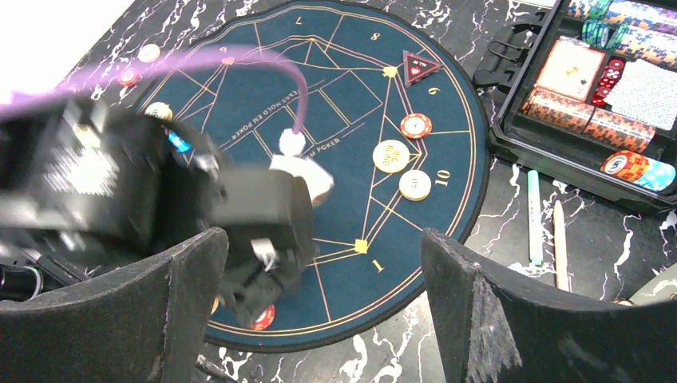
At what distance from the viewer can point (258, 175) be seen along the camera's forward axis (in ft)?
0.684

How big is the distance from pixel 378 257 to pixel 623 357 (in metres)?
0.391

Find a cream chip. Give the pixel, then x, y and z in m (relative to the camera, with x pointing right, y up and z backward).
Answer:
(414,184), at (0.099, 0.014, -0.455)

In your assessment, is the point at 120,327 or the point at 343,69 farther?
the point at 343,69

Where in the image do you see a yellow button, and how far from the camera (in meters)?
(391, 155), 0.485 meters

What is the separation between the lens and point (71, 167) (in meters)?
0.159

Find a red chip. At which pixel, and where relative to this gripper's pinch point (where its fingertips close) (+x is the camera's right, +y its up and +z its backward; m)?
(416, 125), offset (0.118, 0.117, -0.345)

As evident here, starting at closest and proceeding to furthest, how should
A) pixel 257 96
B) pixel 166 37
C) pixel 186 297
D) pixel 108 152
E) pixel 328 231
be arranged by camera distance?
pixel 186 297 < pixel 108 152 < pixel 328 231 < pixel 257 96 < pixel 166 37

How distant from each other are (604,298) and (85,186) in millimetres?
492

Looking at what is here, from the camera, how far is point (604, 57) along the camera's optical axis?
47.5 cm

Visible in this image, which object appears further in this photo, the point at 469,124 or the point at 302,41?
the point at 302,41

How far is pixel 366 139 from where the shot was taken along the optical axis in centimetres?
50.6

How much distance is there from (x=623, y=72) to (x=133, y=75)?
2.569 ft

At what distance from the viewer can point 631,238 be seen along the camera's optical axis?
406 mm

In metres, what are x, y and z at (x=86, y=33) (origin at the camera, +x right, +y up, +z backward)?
(-0.513, 0.329, -0.695)

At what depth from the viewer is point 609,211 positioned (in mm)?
422

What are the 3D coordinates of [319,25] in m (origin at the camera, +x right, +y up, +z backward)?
(-0.034, 0.299, -0.606)

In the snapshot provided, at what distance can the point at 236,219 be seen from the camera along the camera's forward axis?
0.652 ft

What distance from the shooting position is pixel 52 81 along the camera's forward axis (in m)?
0.666

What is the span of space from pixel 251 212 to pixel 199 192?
0.037 metres
